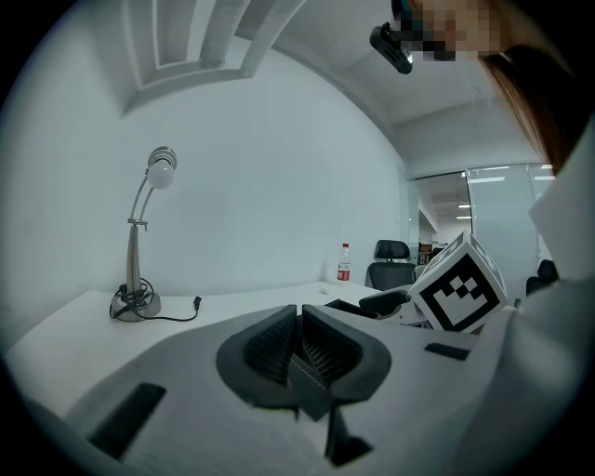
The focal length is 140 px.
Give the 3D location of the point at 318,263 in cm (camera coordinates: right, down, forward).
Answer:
(11.2, 14.8, 75.9)

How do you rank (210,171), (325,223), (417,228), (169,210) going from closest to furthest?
1. (169,210)
2. (210,171)
3. (325,223)
4. (417,228)

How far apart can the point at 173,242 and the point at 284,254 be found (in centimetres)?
45.0

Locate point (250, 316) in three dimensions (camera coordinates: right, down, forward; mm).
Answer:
(-31, 53, 83)

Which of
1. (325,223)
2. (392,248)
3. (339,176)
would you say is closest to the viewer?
(325,223)

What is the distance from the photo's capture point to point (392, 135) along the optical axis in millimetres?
2057

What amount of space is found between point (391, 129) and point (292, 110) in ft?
8.898

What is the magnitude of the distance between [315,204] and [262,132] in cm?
45.1

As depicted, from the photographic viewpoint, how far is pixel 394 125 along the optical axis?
206.0 centimetres

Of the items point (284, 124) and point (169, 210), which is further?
point (284, 124)

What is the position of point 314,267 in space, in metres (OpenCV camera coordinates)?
(0.090, 0.165, 0.745)

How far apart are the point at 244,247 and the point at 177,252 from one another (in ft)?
0.837

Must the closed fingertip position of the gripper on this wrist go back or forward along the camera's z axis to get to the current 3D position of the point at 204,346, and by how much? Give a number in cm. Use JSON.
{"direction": "back", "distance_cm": 6.2}

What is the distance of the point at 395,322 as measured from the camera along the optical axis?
4.38 inches

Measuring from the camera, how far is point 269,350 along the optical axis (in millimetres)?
70

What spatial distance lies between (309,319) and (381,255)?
1.281 metres

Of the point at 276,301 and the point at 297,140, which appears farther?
the point at 297,140

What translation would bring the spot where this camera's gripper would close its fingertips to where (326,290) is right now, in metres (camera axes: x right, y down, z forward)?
(0.124, 0.194, 0.504)

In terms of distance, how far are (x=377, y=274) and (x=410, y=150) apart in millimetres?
2680

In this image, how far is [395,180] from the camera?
1463 millimetres

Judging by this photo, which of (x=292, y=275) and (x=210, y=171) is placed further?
(x=292, y=275)

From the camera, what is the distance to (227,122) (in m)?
0.479

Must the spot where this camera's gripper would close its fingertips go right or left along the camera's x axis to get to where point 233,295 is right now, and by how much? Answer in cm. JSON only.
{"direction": "left", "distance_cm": 24.9}

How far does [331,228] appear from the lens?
2.655 feet

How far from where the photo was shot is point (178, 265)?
40.7 cm

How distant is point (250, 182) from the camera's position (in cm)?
55.1

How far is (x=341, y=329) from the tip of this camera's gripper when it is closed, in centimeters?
4.6
